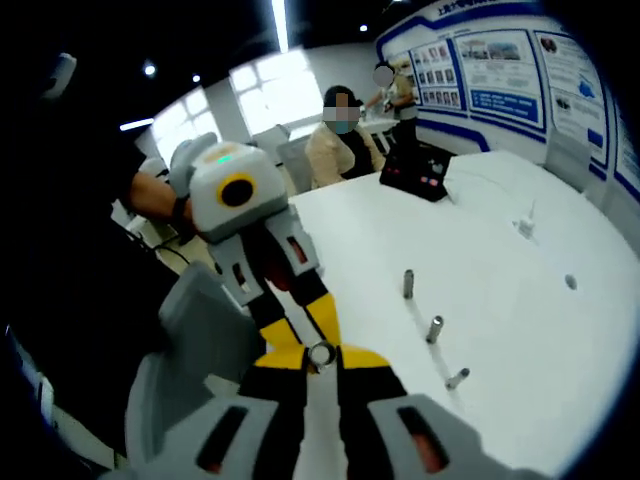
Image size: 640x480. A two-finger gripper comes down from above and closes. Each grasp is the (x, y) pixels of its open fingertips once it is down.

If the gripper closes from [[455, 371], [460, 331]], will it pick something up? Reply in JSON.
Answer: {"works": false, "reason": "finger_hits_object"}

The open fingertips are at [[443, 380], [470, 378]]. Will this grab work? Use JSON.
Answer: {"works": true}

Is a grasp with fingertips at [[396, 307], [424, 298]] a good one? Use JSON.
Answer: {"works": false, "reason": "misses"}

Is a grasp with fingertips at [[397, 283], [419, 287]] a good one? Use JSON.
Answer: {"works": true}

